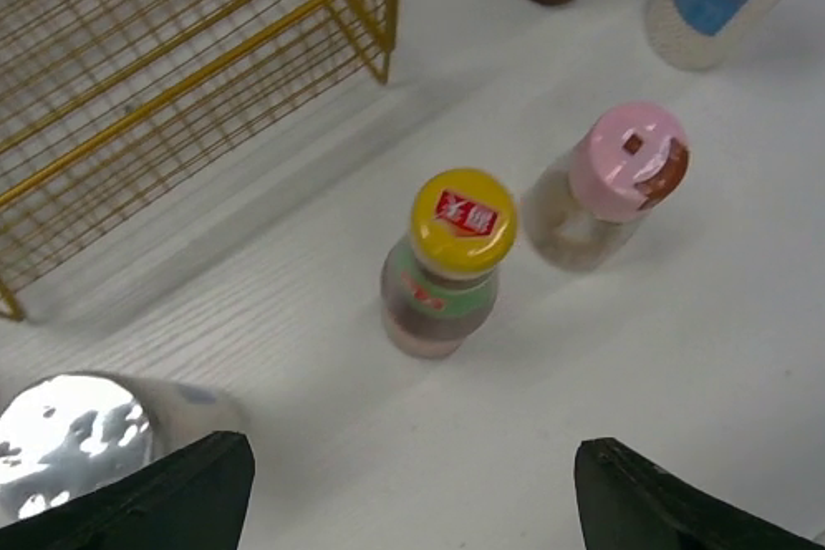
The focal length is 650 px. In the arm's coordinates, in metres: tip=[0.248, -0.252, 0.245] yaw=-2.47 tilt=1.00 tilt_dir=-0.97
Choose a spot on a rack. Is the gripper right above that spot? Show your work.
Rack: pixel (73, 90)
Spot straight below the gripper: (380, 448)
Offset right in the image ≈ -0.182 m
Offset up in the image ≈ 0.203 m
Image right, in the arm's axes = (cos(yaw), sin(yaw)) = (cos(-2.47), sin(-2.47)) = (-0.783, -0.622)
Image up, in the arm's axes = (-sin(yaw), cos(yaw)) = (0.622, -0.783)
Move = offset right × image right + offset up × image up = -0.182 × (-0.783, -0.622) + 0.203 × (0.622, -0.783) = (0.269, -0.046) m
Goal = tip + move = (0.248, -0.252) + (0.269, -0.046) = (0.517, -0.298) m
Distance to move = √(0.269² + (-0.046)²) = 0.273 m
Lined up (within 0.02 m)? 0.273 ≥ 0.02, so no
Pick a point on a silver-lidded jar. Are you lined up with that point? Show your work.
Silver-lidded jar: pixel (78, 431)
Spot straight below the gripper: (380, 448)
Offset right in the image ≈ -0.108 m
Offset up in the image ≈ 0.004 m
Image right, in the arm's axes = (cos(yaw), sin(yaw)) = (cos(-2.47), sin(-2.47)) = (-0.783, -0.622)
Image up, in the arm's axes = (-sin(yaw), cos(yaw)) = (0.622, -0.783)
Move = offset right × image right + offset up × image up = -0.108 × (-0.783, -0.622) + 0.004 × (0.622, -0.783) = (0.087, 0.064) m
Goal = tip + move = (0.248, -0.252) + (0.087, 0.064) = (0.335, -0.188) m
Distance to move = √(0.087² + 0.064²) = 0.108 m
Lined up (within 0.02 m)? 0.108 ≥ 0.02, so no
